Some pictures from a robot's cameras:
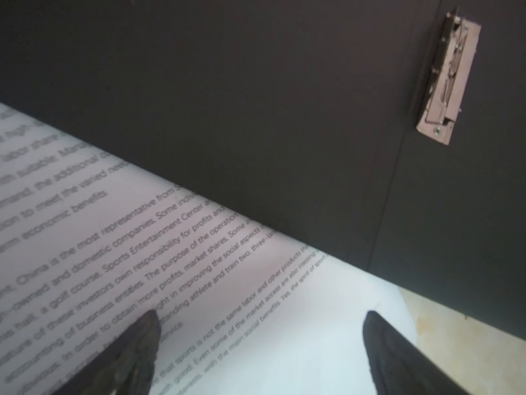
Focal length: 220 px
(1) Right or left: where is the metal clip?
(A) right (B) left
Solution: A
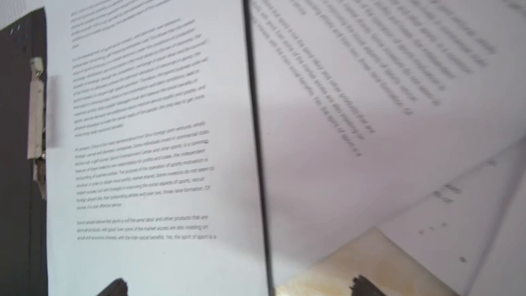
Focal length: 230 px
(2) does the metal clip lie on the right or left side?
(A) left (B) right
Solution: A
